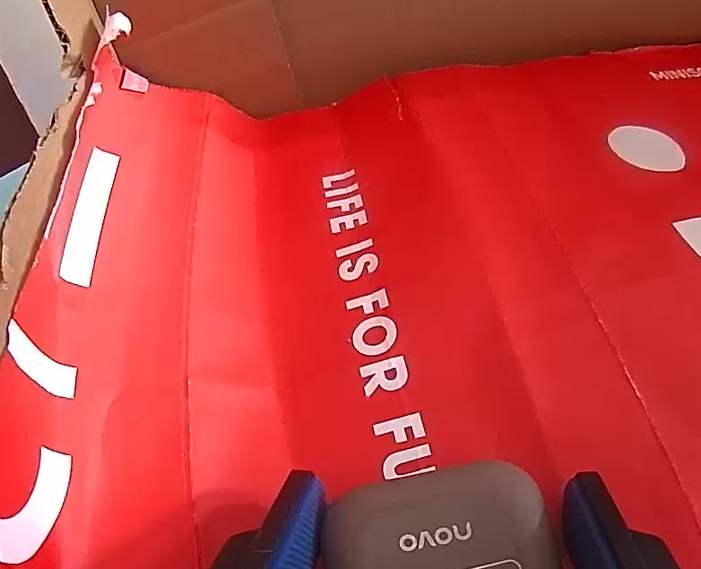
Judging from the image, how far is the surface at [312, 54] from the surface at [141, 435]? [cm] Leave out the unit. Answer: 17.1
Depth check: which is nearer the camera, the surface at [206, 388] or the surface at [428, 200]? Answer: surface at [206, 388]
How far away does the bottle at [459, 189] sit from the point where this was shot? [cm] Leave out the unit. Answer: Not in this picture.
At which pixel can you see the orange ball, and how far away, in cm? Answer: Not found.
